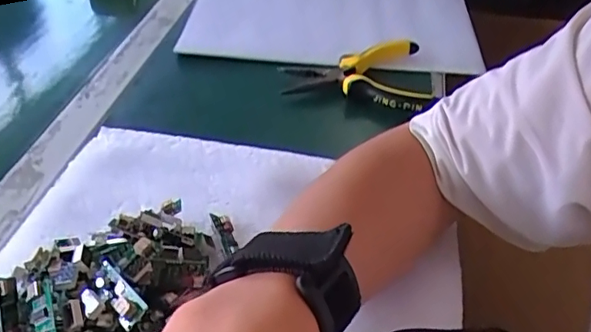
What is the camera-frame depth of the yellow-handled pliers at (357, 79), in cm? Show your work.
Edge pixels: (277, 68), (418, 50)
True size across the line of sight ≈ 13.6 cm
Size in pixels = √((418 − 277)² + (68 − 50)²) = 142 px
Focal length ≈ 560 px
Depth = focal length × true size / size in pixels = 560 × 13.6 / 142 = 53.6 cm
